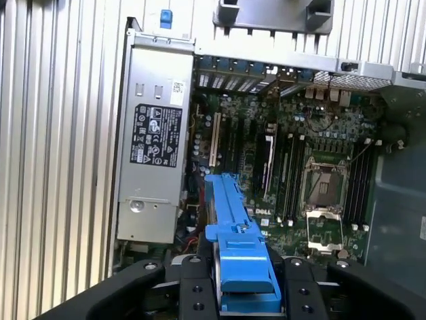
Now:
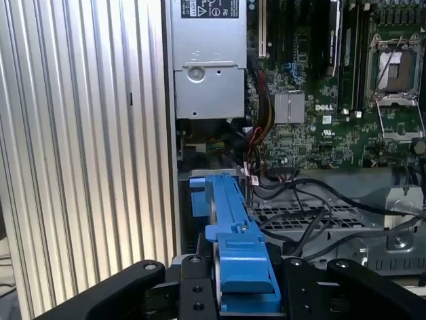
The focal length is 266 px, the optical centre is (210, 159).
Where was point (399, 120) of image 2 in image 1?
[327, 229]
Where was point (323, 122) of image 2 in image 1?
[262, 224]
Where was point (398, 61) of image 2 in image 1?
[328, 181]
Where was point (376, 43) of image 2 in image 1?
[310, 164]
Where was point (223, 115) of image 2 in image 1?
[156, 240]
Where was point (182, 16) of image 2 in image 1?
[131, 161]
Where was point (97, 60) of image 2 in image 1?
[70, 145]
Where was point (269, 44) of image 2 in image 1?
[219, 156]
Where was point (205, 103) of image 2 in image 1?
[141, 229]
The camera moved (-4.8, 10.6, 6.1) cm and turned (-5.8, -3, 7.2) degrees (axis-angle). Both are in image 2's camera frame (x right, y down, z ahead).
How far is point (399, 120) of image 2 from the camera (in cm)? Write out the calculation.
Match in image 1: (327, 229)
Lens distortion: small
Without the rotation = (327, 229) rotated by (5.8, 3, -7.2) degrees = (348, 186)
Parallax in y = 186 − 120 = 66 px
Pixels from centre = 186 − 159 = 27 px
Depth = (focal length × move down − pixels from centre × move ahead) / parallax = (266 × 10.6 − 27 × 6.1) / 66 = (2819.6 − 164.7) / 66 = 2654.9 / 66 = 40.2 cm
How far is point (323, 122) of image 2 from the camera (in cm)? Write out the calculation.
Match in image 1: (262, 224)
Lens distortion: small
Without the rotation = (262, 224) rotated by (5.8, 3, -7.2) degrees = (282, 189)
Parallax in y = 189 − 122 = 67 px
Pixels from centre = 189 − 159 = 30 px
Depth = (focal length × move down − pixels from centre × move ahead) / parallax = (266 × 10.6 − 30 × 6.1) / 67 = (2819.6 − 183) / 67 = 2636.6 / 67 = 39.4 cm
